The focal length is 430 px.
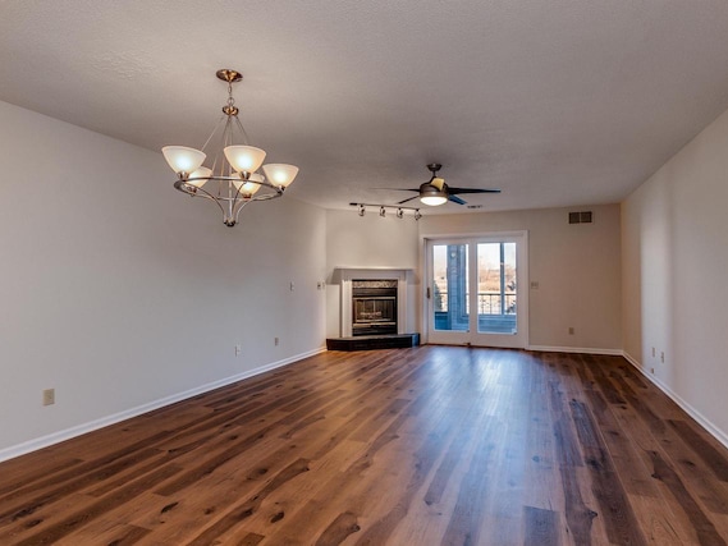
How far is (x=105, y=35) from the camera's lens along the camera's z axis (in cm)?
218

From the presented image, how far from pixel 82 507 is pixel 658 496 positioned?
322 cm

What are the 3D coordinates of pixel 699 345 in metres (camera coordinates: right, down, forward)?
(2.88, 0.63, 3.64)

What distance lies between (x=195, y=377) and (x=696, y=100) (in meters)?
5.04

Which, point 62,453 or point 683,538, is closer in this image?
point 683,538

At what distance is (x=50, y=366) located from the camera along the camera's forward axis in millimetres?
3289

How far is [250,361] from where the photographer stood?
5468mm

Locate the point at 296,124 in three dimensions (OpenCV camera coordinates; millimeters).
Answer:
(-542, -1186, 3412)

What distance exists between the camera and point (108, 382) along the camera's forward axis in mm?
3704

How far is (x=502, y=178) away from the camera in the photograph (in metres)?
5.16

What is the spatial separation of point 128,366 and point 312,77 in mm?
3021

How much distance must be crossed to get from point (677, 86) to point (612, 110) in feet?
1.42

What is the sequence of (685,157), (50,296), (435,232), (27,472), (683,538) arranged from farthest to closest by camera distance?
(435,232) > (685,157) > (50,296) > (27,472) > (683,538)

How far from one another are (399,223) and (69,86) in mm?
5851

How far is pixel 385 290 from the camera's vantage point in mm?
7989

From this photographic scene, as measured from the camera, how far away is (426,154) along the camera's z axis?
4.16 metres

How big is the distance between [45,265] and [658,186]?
6031 millimetres

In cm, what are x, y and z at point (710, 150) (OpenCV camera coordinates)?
(278, -98, 340)

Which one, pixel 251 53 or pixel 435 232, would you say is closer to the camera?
pixel 251 53

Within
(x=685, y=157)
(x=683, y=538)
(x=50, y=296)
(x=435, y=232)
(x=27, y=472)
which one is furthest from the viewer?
(x=435, y=232)

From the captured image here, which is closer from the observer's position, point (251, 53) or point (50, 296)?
point (251, 53)

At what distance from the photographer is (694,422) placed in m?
3.61

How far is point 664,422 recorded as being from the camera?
11.9ft
